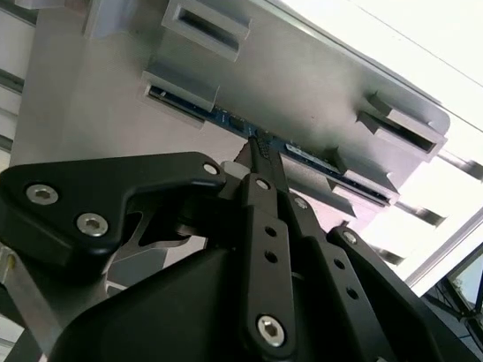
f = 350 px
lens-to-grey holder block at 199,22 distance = 6.0 in
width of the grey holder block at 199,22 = 0.6 in
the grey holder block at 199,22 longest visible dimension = 1.4 in
